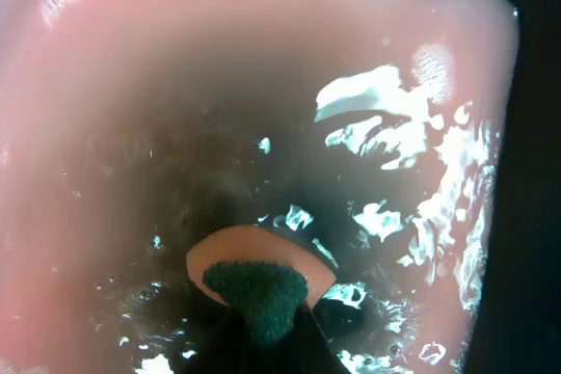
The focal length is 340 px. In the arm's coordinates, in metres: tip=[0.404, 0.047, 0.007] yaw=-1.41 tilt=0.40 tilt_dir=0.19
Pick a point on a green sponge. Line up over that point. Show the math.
Green sponge: at (262, 287)
Going straight down, the gripper lands at: (264, 296)
Offset right in the picture ≈ 0.000 m
Offset up in the picture ≈ 0.010 m
Picture right, in the arm's axes = (cos(yaw), sin(yaw)) = (cos(-1.41), sin(-1.41)) = (0.160, -0.987)
Picture up, in the arm's axes = (-sin(yaw), cos(yaw)) = (0.987, 0.160)
Move = offset right * picture right + offset up * picture up = 0.000 * (0.160, -0.987) + 0.010 * (0.987, 0.160) = (0.010, 0.002) m
New position = tip + move = (0.404, 0.047) + (0.010, 0.002) = (0.414, 0.049) m
Length of the move = sqrt(0.010^2 + 0.002^2) = 0.010 m
Lined up before moving (within 0.02 m)? 0.010 < 0.02, so yes
